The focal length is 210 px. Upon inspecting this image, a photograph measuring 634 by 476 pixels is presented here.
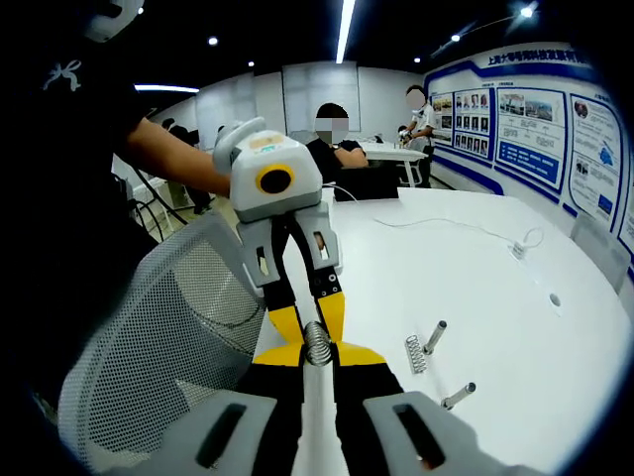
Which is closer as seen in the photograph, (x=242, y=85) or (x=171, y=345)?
(x=171, y=345)

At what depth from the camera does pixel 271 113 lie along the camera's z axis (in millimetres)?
3943

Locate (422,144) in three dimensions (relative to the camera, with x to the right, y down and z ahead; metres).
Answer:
(1.275, -1.270, 2.171)

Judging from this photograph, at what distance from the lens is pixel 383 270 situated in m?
0.38

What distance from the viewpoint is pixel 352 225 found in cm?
53.4

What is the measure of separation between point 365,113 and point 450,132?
1.91 m

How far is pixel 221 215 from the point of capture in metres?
0.30

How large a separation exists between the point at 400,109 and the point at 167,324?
5.07m

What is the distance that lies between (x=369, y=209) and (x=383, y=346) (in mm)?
453

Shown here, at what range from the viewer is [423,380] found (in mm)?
190

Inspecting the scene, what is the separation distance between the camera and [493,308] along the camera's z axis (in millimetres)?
254

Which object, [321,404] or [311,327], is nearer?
[311,327]

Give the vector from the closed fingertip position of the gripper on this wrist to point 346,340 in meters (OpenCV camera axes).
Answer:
(0.030, 0.063, 0.128)

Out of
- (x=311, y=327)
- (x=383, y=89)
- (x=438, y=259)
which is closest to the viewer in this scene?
(x=311, y=327)

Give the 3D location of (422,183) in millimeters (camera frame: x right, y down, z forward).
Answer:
(1287, -780, 2338)

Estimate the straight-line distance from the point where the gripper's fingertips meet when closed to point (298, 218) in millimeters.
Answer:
103

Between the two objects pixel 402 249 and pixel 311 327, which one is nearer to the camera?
pixel 311 327

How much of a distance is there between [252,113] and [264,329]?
16.585 ft

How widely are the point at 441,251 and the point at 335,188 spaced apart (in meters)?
0.42

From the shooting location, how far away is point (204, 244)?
0.880 feet

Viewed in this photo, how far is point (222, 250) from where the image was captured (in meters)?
0.30

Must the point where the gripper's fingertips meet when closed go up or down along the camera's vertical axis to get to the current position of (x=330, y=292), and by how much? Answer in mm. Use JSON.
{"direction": "up", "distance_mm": 26}

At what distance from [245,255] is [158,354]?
0.571 ft

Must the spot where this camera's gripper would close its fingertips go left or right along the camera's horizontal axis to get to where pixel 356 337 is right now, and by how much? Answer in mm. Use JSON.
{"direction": "right", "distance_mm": 43}

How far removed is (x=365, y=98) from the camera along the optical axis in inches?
144.43

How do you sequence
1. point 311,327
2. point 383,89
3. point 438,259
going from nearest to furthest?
point 311,327, point 438,259, point 383,89

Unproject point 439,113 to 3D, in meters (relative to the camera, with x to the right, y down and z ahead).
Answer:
(2.347, -2.614, 3.022)
